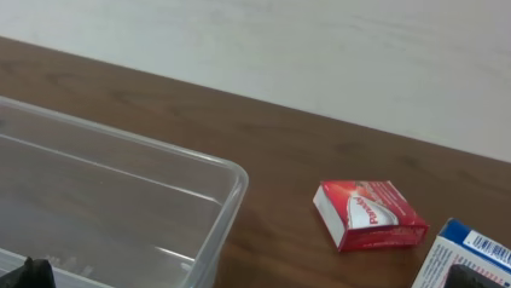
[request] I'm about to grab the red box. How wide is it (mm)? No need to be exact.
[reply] 90 mm
